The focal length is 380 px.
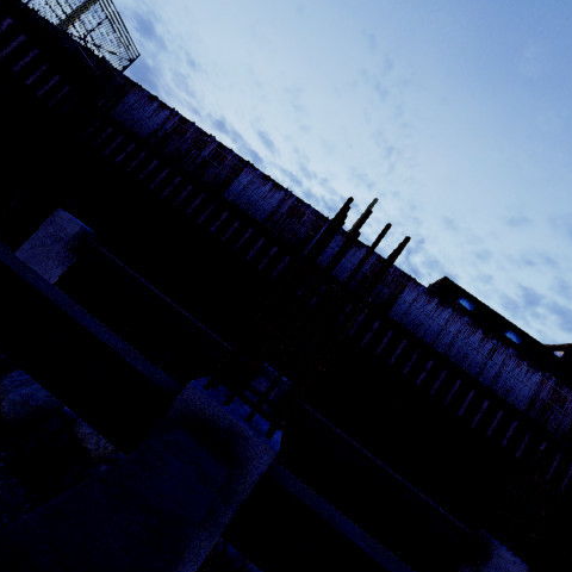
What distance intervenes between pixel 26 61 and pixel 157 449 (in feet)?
43.4

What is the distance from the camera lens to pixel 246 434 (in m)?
2.09

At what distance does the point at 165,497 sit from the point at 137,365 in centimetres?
121

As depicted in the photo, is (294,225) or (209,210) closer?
(209,210)

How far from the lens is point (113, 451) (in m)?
8.34

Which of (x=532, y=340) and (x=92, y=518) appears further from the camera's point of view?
(x=532, y=340)

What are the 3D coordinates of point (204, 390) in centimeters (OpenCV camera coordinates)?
(-44, 57, 218)

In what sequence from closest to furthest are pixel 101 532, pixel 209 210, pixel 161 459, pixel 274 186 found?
pixel 101 532
pixel 161 459
pixel 209 210
pixel 274 186

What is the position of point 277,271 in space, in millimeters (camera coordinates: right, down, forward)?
(-247, -500, 12144)

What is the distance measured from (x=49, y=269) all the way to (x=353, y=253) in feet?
33.1

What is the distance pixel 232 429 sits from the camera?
210 cm

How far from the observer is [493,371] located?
13.8 meters

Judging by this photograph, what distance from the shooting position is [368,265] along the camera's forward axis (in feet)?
47.9

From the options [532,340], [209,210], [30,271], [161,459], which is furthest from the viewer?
[532,340]

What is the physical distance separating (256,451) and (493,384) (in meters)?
14.3

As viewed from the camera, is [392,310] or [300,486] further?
[392,310]

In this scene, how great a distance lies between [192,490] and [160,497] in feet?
0.65

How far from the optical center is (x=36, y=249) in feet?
24.8

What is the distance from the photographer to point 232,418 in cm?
211

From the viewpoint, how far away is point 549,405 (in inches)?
532

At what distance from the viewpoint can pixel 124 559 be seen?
3.07ft

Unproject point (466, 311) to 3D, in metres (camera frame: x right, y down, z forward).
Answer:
(6.96, 0.96, 14.22)

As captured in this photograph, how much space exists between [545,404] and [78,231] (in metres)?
15.7
